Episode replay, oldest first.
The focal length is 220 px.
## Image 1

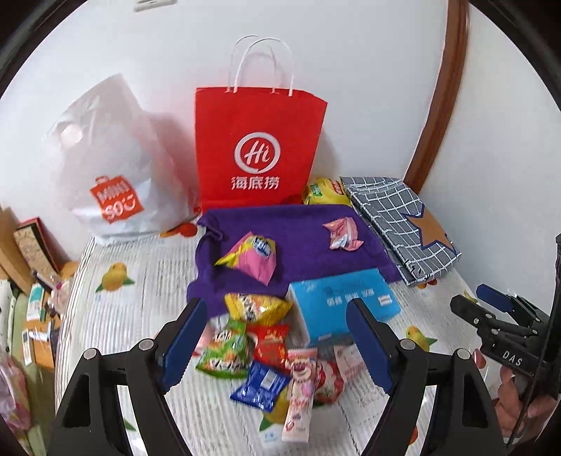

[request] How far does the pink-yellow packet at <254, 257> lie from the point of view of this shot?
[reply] approx. 12.1 inches
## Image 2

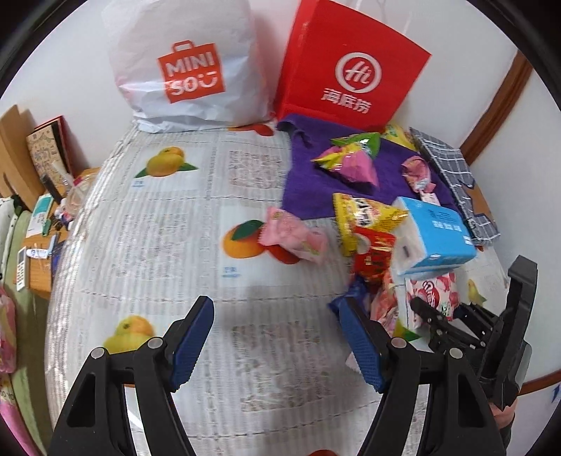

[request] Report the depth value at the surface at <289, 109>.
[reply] approx. 13.4 inches
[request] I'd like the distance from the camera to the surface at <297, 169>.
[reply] approx. 9.9 inches
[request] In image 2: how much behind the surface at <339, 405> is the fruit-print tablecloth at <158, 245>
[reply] approx. 1.9 inches
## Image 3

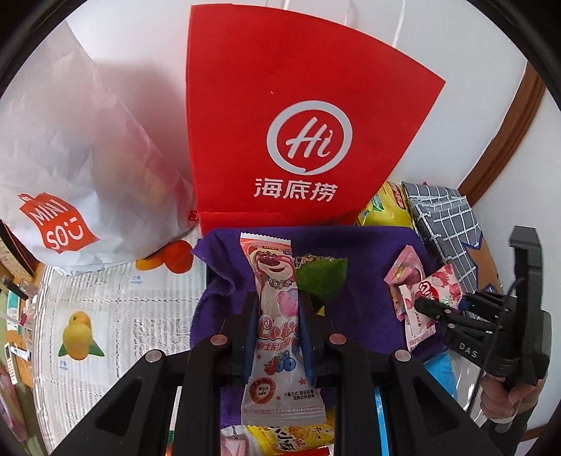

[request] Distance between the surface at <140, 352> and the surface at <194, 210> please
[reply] approx. 8.0 inches
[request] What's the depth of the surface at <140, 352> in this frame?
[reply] approx. 7.0 inches
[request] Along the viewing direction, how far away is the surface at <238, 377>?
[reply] approx. 2.7 inches
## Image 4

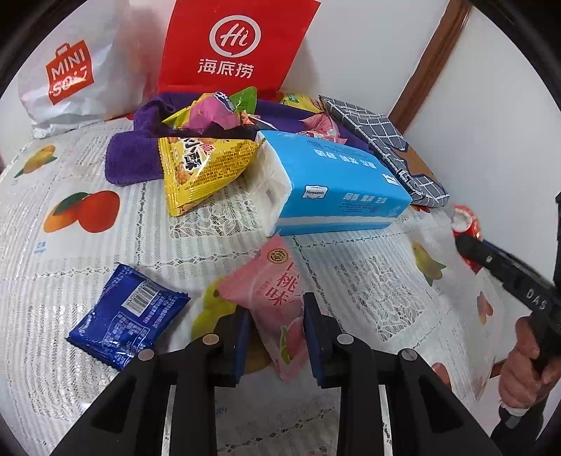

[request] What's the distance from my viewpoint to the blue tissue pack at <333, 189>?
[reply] approx. 5.8 inches
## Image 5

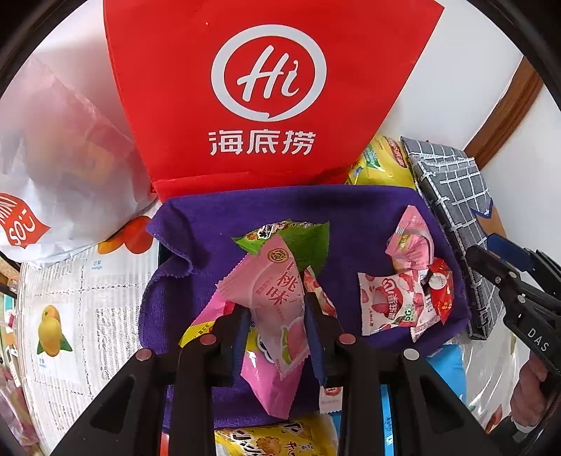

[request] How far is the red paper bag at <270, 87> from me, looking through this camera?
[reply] approx. 5.0 inches
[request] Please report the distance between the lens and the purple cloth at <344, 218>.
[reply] approx. 9.8 inches
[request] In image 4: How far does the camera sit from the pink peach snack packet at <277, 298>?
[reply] approx. 3.9 inches
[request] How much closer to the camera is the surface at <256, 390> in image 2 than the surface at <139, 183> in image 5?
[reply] 2.4 inches
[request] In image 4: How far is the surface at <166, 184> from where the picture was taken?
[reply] approx. 6.0 inches
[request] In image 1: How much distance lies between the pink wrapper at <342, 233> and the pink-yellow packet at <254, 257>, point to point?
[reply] approx. 7.7 inches
